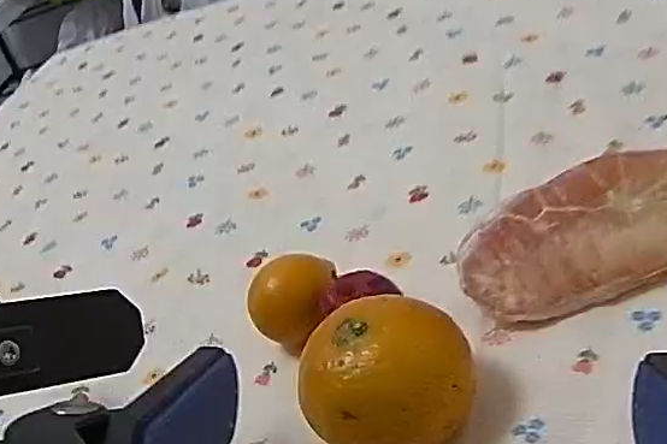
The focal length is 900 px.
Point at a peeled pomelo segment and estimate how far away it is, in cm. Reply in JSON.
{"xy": [631, 217], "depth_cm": 22.1}
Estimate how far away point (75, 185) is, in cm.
37.6
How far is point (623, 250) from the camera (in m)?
0.218
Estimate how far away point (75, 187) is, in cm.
37.6
